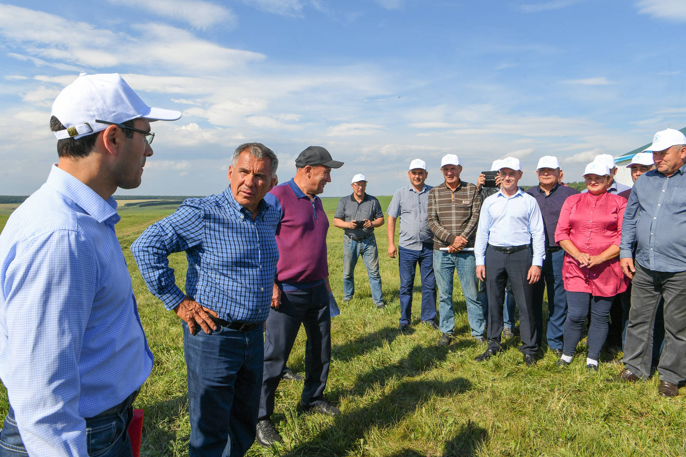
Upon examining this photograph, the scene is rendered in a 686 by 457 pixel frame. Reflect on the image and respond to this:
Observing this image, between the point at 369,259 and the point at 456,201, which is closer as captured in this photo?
the point at 456,201

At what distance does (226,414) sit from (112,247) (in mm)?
1591

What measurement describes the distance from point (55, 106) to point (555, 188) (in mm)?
5944

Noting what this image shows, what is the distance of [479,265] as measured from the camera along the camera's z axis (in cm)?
544

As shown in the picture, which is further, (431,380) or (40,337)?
(431,380)

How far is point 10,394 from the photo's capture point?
1150 millimetres

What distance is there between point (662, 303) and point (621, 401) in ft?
4.35

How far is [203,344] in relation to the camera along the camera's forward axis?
246 cm

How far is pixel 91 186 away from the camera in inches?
57.0

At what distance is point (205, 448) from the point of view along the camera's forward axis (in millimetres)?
2521

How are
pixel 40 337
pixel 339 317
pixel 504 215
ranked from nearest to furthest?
1. pixel 40 337
2. pixel 504 215
3. pixel 339 317

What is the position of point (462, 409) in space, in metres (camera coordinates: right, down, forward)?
(1.14, 1.73, 3.87)

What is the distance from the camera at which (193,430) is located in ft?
8.24

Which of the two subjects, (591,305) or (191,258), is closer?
(191,258)

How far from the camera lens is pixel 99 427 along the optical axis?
147 cm

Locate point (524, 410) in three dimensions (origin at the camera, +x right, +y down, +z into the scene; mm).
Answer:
(1698, 1702, 3793)

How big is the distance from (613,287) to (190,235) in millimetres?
4768

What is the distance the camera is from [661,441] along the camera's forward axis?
3.29 metres

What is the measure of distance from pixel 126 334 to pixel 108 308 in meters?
0.17

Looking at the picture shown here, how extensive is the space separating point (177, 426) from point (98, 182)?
3.02 m

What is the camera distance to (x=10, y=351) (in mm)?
1149

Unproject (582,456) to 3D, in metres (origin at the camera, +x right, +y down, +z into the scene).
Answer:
(1.84, 1.76, 3.12)

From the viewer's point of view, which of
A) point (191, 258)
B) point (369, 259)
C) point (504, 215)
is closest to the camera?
point (191, 258)
